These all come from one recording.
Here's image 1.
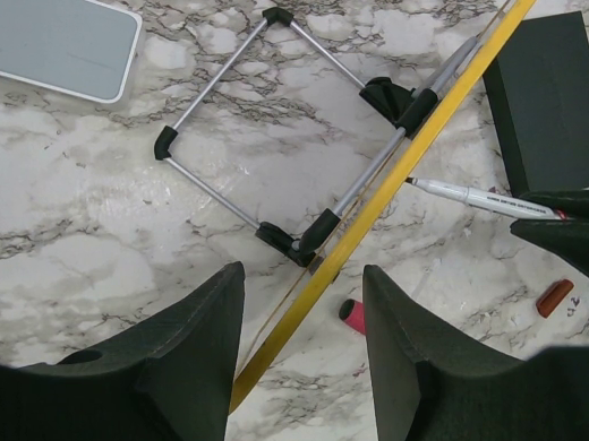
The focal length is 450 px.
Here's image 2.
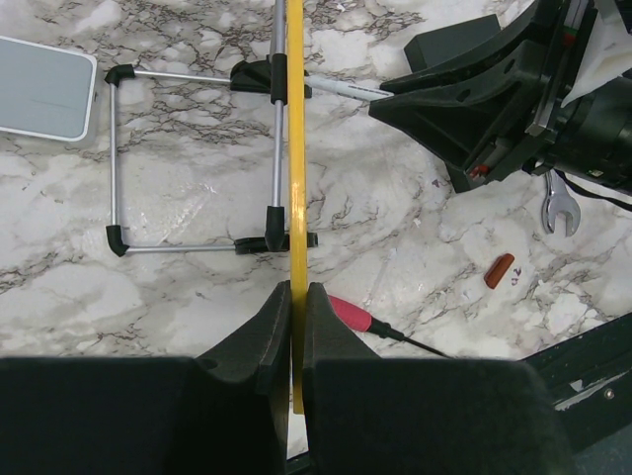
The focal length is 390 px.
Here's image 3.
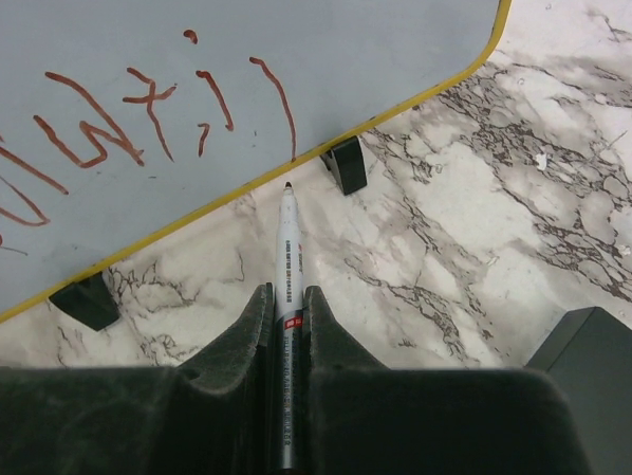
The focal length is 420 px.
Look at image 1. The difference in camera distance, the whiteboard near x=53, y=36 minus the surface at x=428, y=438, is 25.6 centimeters.
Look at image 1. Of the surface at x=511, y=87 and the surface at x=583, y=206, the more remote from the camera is the surface at x=511, y=87.
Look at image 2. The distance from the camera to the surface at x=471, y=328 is 40.3 centimeters.
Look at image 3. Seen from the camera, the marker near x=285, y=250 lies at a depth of 15.5 centimeters.
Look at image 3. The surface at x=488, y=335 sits 18.6 centimeters from the camera.
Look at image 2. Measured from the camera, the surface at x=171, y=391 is 3.4 centimeters away.
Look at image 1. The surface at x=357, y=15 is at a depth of 37.2 centimeters.
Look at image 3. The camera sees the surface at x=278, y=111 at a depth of 16.4 centimeters.
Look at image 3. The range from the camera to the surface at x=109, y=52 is 11.7 centimeters.
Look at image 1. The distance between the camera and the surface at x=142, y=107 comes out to 34.2 centimeters.
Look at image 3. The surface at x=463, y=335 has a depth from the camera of 18.7 centimeters.
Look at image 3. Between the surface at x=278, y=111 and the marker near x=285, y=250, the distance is 5.5 centimeters.
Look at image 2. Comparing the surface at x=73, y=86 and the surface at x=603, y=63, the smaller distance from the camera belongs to the surface at x=603, y=63.
